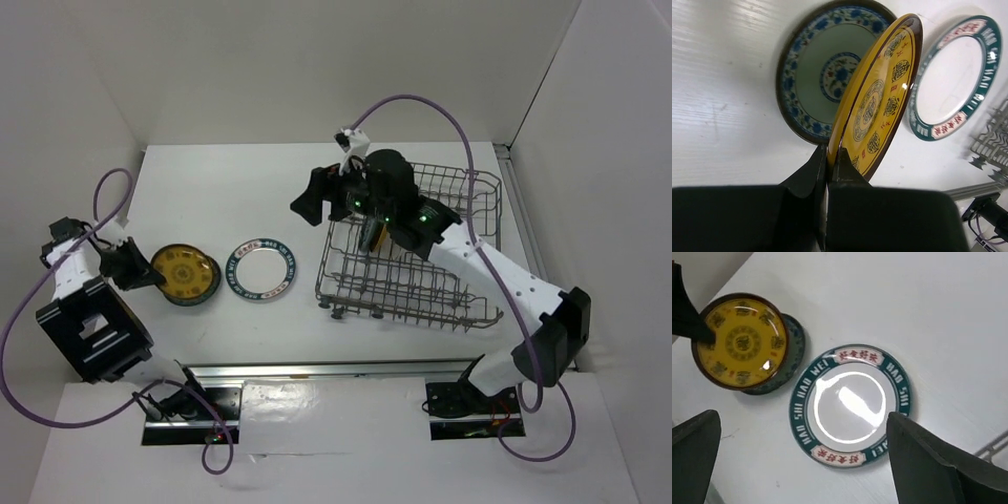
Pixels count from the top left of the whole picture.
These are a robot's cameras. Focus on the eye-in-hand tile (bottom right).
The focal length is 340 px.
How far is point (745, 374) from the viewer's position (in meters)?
0.51

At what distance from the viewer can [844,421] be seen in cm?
47.6

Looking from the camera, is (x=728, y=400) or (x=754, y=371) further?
(x=728, y=400)

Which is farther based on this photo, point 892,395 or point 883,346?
point 883,346

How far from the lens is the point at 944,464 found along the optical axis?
0.09m

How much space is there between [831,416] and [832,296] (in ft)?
0.69

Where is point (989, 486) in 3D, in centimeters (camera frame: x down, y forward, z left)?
(2.2, 7.1, -3.0)

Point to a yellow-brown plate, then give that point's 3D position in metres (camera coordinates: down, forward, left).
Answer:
(740, 341), at (-0.057, 0.519, 0.154)

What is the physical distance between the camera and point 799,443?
0.48 metres

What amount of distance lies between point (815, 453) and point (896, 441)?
13.57 inches

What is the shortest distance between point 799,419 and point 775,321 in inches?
6.09

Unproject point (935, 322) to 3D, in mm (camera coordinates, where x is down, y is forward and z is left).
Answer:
(-78, 490, -134)

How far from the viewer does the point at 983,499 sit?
0.07m

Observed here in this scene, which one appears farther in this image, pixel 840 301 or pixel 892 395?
pixel 840 301

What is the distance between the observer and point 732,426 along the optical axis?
54.9 cm

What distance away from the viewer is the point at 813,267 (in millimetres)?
612

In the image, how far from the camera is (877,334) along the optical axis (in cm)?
51.7

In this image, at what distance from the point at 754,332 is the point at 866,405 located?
0.672ft
